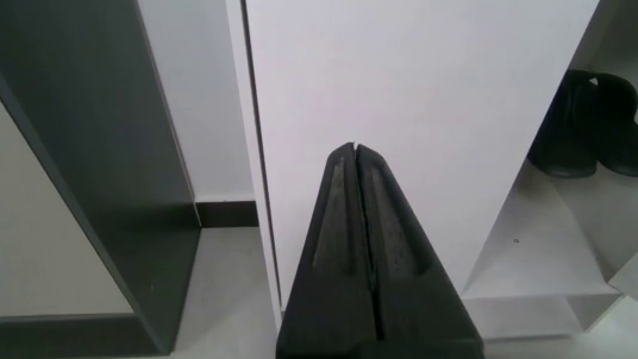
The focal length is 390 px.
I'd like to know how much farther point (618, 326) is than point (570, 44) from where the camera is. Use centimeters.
Depth-wise, point (618, 326) exceeds point (570, 44) by 33.6 cm.
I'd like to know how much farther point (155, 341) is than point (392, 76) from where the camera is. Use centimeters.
Depth-wise, point (155, 341) exceeds point (392, 76) by 26.0 cm.
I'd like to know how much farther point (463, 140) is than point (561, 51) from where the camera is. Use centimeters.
Depth-wise, point (463, 140) exceeds point (561, 51) by 5.1 cm.
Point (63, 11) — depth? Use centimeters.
In this image, the depth of point (63, 11) is roughly 34.0 cm.
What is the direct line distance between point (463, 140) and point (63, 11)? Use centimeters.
Measured in 3D, the distance from point (463, 140) to point (63, 11) is 36.5 cm.
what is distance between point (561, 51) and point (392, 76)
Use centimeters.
Measured point to point, point (561, 51) and point (392, 76) are 12.3 cm apart.
